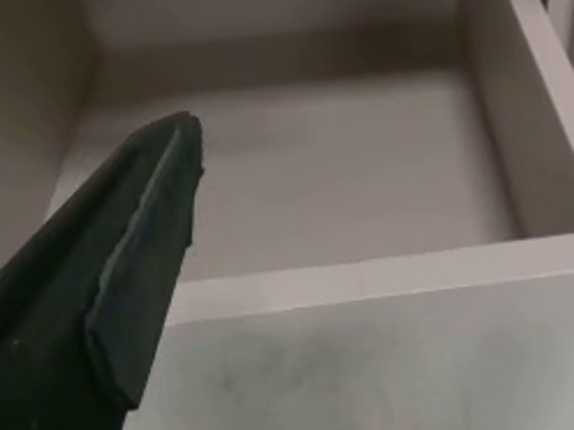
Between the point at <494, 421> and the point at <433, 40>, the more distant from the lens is the point at <433, 40>.
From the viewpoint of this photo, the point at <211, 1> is 593 mm away.
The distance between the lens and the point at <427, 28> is 581 mm.
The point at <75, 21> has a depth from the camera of 588 mm.
